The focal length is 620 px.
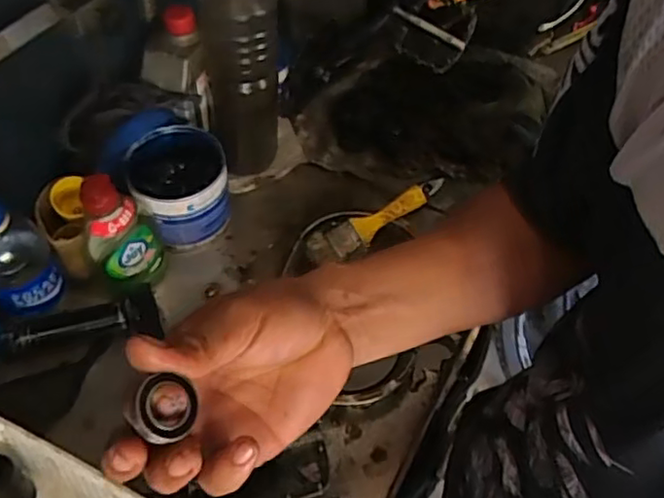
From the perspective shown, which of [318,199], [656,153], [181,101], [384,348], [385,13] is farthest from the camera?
[385,13]

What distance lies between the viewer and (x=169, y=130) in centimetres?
64.4

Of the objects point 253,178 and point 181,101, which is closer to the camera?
point 181,101

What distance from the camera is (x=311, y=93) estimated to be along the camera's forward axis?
2.651 feet

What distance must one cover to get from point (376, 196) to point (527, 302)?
322mm

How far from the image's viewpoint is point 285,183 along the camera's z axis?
720 millimetres

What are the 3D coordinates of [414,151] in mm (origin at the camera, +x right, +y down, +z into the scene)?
(99, -118, 734)

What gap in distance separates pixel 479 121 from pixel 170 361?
0.534 m

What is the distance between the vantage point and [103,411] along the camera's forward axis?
0.565 m

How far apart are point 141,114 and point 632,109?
479 mm

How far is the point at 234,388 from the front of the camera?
33.9 cm

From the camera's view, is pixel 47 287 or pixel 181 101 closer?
pixel 47 287

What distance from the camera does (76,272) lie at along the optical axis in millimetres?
626

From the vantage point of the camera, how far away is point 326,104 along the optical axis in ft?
2.626

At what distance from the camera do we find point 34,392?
574 millimetres

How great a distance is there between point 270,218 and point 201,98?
0.505ft

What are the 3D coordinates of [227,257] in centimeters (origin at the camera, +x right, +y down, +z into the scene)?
(-11.3, 0.8, 67.1)

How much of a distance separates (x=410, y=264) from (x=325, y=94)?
47.1cm

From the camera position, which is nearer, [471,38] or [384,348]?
[384,348]

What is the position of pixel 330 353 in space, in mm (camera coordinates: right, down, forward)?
(-1, 58, 347)

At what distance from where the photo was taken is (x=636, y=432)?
279 mm

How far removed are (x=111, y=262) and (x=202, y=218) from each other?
0.098 m

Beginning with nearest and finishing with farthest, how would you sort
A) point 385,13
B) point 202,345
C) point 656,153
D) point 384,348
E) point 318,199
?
1. point 656,153
2. point 202,345
3. point 384,348
4. point 318,199
5. point 385,13
